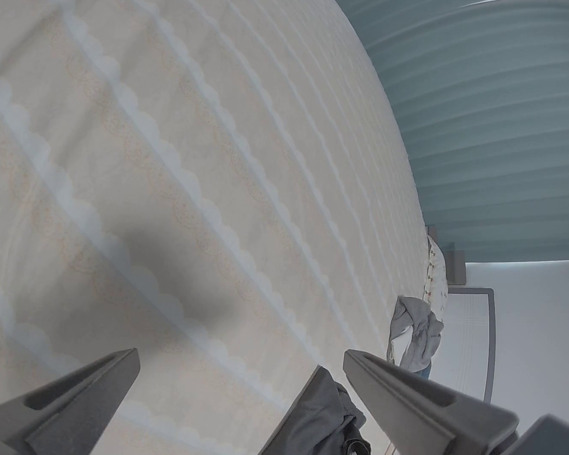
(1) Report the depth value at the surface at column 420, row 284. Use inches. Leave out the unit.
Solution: 39.8
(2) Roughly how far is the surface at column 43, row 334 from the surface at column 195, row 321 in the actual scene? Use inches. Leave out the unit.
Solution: 4.3
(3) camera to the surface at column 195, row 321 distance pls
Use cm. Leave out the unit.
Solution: 15.2
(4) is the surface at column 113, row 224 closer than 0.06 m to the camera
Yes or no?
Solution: no
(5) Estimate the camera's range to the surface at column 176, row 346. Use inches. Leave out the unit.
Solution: 5.4
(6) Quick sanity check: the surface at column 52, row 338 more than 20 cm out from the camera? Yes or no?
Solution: no
